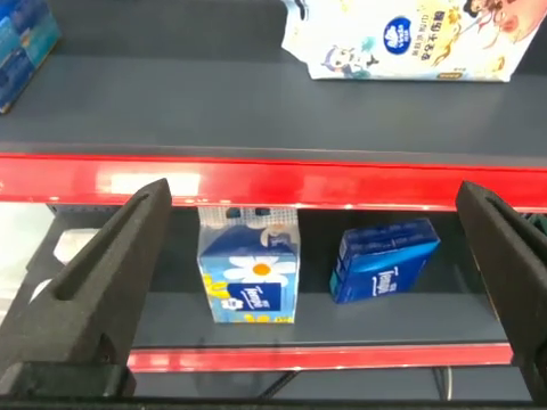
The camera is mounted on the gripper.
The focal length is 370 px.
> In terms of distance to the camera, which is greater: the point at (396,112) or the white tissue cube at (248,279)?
The white tissue cube at (248,279)
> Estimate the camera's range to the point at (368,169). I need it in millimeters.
About 301 mm
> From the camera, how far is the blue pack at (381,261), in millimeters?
About 583 mm
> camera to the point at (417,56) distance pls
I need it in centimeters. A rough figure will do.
About 35 cm
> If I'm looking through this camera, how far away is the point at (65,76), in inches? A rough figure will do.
About 15 in
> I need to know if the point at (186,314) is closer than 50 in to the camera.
Yes
